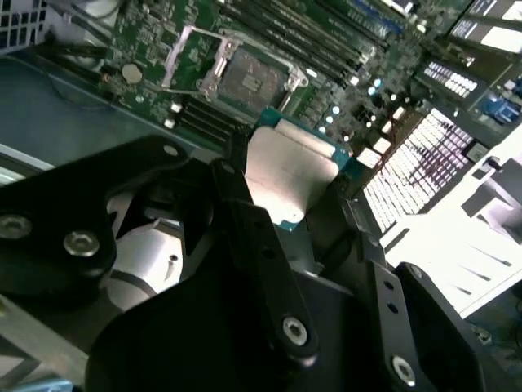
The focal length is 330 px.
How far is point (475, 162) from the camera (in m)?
0.23
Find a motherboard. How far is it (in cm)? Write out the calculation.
Pixel: (196, 65)
Edges: (103, 75), (411, 75)
Size in the image = 411 - 103 = 308 px
Real size ≈ 31.8 cm
Depth = focal length * real size / size in the image = 330 * 31.8 / 308 = 34.1 cm
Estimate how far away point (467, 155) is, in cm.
23.6
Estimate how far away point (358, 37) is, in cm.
31.3
